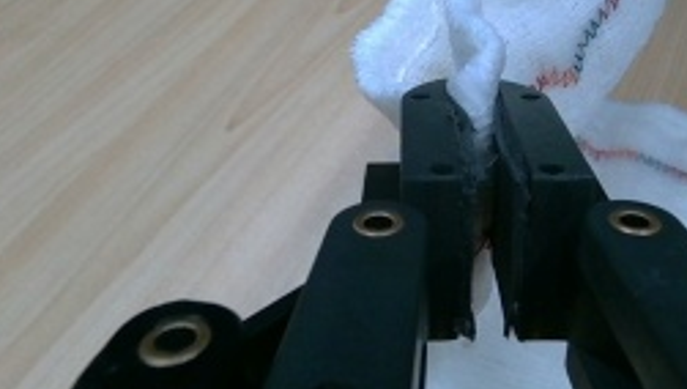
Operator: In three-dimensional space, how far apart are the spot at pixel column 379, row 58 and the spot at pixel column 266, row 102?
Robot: approx. 15.4 cm
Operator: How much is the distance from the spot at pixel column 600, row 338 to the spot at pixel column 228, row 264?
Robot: approx. 15.8 cm
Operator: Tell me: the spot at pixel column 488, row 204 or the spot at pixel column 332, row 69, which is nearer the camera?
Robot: the spot at pixel column 488, row 204
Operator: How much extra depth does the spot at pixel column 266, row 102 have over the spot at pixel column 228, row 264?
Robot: approx. 3.7 cm
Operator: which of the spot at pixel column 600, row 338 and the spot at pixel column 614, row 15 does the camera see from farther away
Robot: the spot at pixel column 614, row 15
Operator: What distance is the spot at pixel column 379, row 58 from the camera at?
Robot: approx. 10.2 cm
